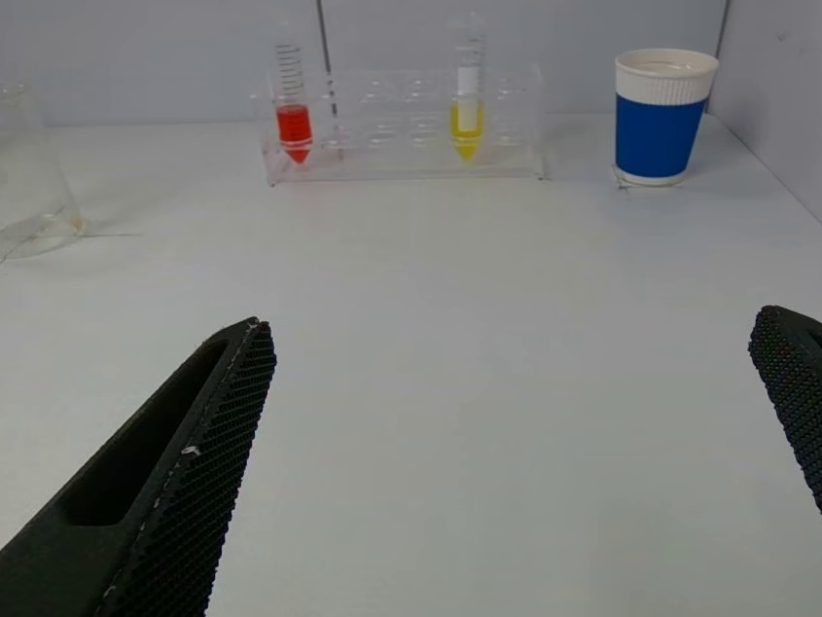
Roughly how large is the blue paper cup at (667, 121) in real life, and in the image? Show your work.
Actual size ≈ 10.8 cm
Edge pixels: (667, 49), (667, 184)
Size in the image = 184 − 49 = 135 px
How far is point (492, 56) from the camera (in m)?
0.645
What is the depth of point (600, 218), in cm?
47.8
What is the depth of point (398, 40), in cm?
63.4
